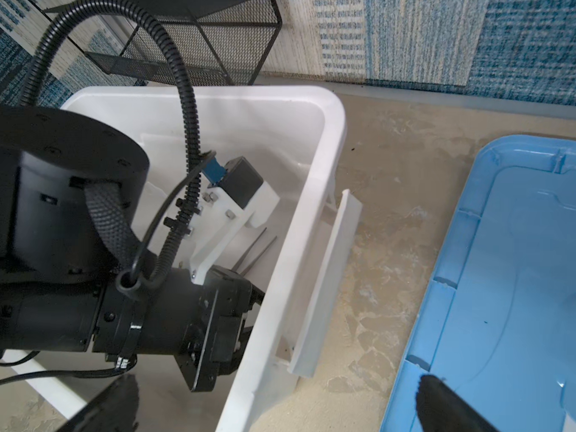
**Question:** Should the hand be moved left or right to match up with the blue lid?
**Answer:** Right.

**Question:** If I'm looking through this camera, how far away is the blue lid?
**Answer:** Around 23.4 cm.

